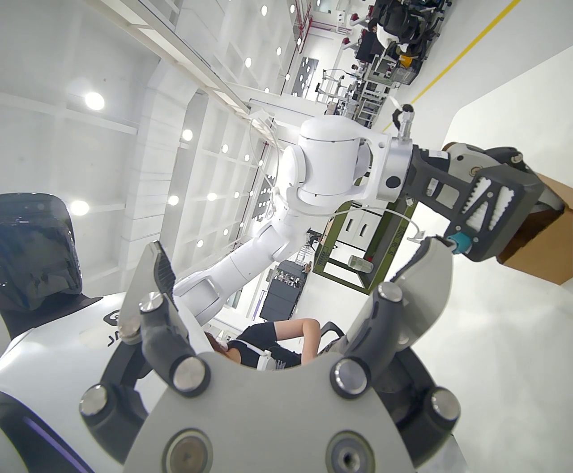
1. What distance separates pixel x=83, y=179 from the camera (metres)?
3.32 m.
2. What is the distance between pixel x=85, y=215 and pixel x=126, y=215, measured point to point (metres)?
0.66 m.
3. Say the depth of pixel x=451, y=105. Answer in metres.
1.86 m.
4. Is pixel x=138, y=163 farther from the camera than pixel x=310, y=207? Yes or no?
Yes.
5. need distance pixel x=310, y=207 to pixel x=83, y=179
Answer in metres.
4.43 m.
